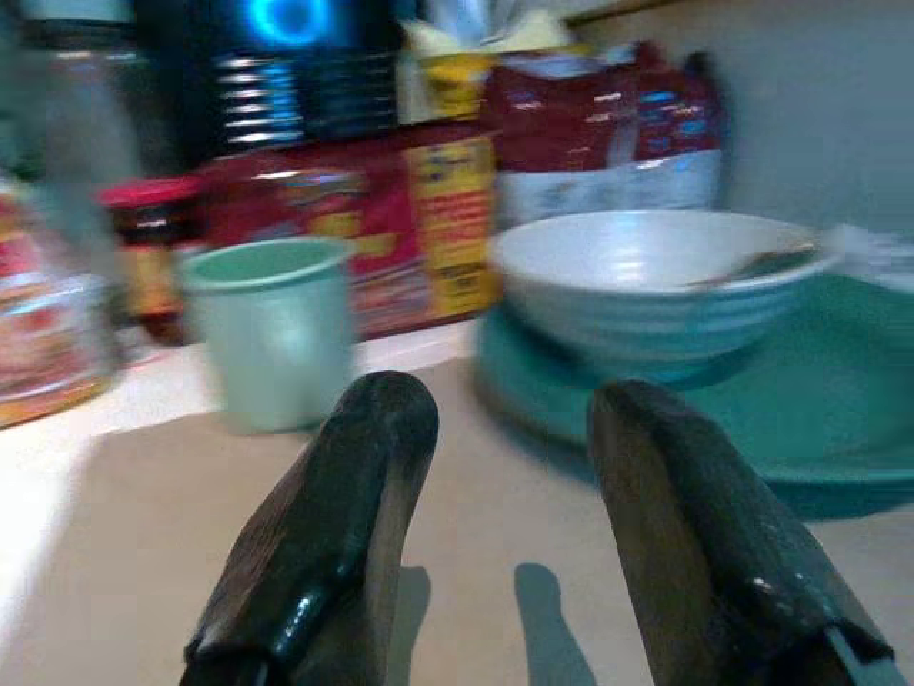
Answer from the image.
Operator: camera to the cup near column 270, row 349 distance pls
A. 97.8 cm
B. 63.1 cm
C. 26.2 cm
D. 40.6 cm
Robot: C. 26.2 cm
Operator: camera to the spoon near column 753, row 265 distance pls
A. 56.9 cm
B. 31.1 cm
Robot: B. 31.1 cm
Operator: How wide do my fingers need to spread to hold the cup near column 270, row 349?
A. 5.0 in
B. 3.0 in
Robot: B. 3.0 in
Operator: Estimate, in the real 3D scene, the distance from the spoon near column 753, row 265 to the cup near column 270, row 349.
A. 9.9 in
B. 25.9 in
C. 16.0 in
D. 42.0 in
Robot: A. 9.9 in
